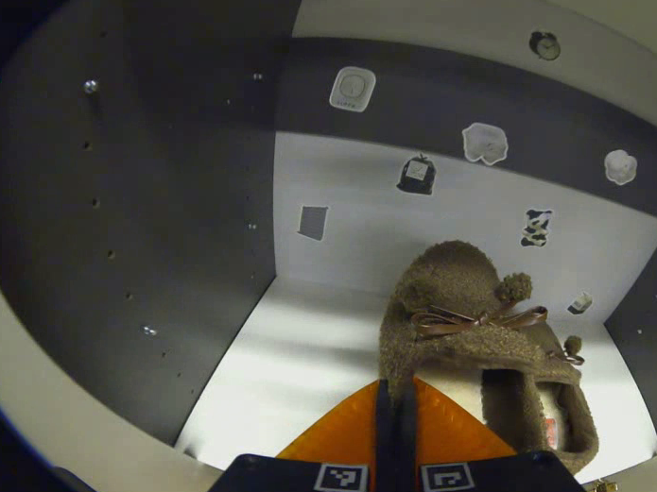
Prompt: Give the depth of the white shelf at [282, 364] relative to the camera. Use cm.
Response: 30.2 centimetres

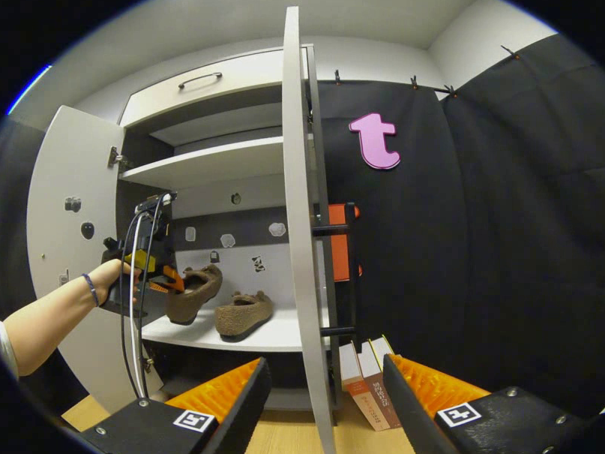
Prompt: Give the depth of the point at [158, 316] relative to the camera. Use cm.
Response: 60.0 centimetres

